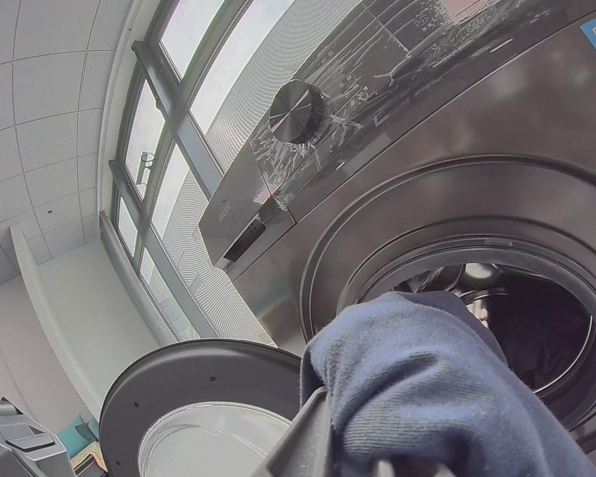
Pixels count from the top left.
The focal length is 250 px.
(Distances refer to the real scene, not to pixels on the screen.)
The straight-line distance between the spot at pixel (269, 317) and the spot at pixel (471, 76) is 15 in.
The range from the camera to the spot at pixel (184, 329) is 113 in.
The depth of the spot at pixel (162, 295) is 119 in.
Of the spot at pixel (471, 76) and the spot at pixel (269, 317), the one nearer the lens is the spot at pixel (471, 76).
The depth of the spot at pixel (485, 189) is 6 in.
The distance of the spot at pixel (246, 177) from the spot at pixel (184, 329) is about 123 in.
